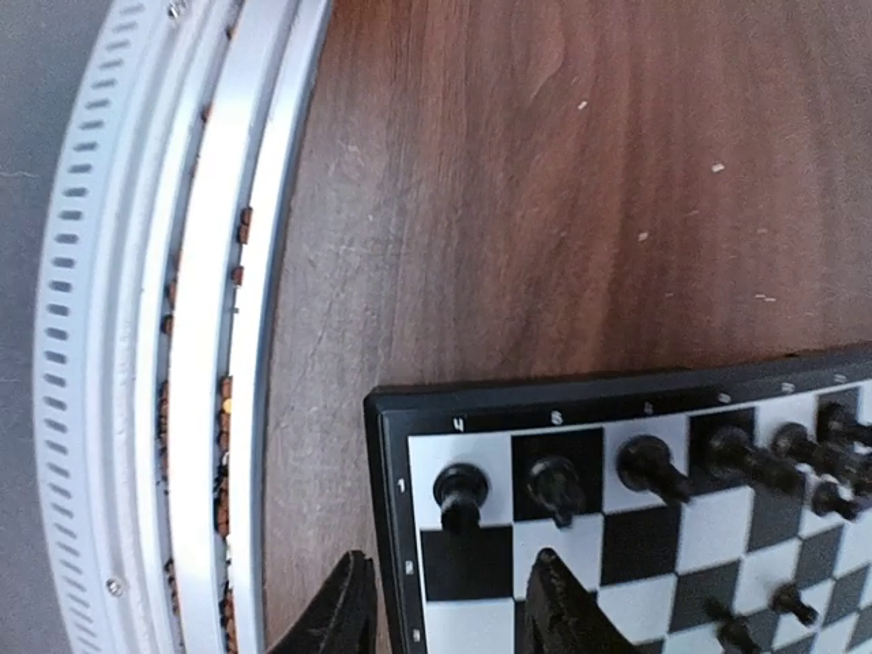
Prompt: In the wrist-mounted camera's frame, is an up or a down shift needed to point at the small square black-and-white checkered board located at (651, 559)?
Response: Down

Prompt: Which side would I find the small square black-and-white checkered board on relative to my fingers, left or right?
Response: Right

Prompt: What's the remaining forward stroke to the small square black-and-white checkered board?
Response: 3.4 centimetres

